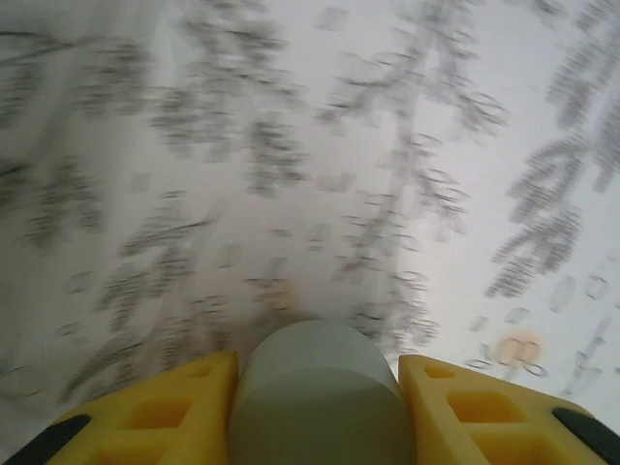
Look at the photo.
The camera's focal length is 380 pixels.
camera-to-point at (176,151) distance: 0.088 meters
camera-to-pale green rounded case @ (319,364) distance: 0.072 meters
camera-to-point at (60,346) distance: 0.095 meters
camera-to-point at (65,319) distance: 0.094 meters
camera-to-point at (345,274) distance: 0.101 meters
